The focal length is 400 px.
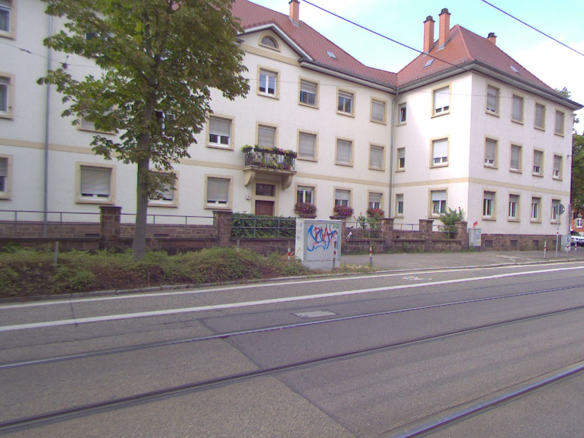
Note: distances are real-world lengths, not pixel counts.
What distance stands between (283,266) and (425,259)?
23.5ft

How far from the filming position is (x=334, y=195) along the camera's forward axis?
24.9 metres

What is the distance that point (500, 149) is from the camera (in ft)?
77.2

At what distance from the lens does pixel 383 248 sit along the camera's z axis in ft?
61.3

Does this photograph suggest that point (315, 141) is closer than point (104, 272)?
No

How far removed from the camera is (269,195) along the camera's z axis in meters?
22.4

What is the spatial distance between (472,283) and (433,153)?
15735 mm

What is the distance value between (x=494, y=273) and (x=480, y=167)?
1238 centimetres

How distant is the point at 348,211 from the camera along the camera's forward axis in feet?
82.0

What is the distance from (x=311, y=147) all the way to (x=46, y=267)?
17406 mm

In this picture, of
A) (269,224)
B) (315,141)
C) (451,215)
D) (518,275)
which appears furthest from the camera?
(315,141)

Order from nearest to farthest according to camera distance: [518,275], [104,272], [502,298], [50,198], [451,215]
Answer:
[502,298]
[104,272]
[518,275]
[50,198]
[451,215]

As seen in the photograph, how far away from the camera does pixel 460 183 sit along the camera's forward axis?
22167mm

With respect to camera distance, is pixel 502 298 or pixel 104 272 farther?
pixel 104 272

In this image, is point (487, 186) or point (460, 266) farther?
point (487, 186)

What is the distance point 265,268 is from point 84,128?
11857 mm

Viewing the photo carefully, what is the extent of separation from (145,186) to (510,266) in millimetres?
12563

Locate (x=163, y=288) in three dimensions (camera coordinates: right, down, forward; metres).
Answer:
(-2.67, 1.40, 8.61)

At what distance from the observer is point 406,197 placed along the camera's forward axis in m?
25.7

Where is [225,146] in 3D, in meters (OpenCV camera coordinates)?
(-3.39, -3.59, 20.99)

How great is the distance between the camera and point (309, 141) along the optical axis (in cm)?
2381

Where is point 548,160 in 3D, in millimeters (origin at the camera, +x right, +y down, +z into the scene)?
(17872, -3968, 26494)

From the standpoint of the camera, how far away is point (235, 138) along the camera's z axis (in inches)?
839
